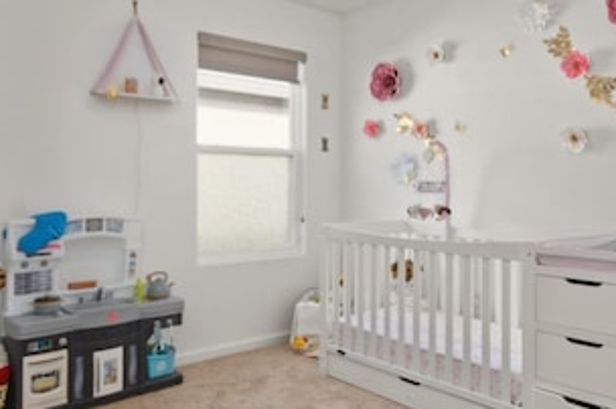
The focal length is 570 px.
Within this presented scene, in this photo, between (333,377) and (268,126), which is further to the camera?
(268,126)

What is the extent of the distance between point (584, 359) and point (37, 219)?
2471mm

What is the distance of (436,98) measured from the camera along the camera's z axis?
3.51 meters

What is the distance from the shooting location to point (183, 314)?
336cm

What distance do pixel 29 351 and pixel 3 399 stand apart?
24cm

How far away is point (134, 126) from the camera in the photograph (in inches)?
128

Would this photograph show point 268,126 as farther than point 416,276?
Yes

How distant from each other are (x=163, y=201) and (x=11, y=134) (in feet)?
2.82

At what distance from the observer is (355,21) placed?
13.3 feet

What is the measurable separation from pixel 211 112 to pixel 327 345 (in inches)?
62.3

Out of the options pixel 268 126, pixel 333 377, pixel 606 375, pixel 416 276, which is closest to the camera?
pixel 606 375

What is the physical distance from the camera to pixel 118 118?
10.5ft

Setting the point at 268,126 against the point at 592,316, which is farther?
the point at 268,126

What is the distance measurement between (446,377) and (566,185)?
1155 millimetres

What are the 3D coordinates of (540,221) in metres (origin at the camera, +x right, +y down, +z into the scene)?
(1.23, 0.09, 3.00)

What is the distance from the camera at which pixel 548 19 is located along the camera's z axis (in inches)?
113

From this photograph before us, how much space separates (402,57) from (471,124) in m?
0.73

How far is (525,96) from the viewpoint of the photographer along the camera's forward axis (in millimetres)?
3034

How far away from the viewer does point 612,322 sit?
6.56 feet

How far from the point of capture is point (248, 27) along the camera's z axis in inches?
144

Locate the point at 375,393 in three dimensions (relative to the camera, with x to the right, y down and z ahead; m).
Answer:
(0.35, 0.94, 2.93)

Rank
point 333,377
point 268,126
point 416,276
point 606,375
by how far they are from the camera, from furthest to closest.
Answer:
1. point 268,126
2. point 333,377
3. point 416,276
4. point 606,375

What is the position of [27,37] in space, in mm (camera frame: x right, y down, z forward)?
(-1395, -842, 2883)
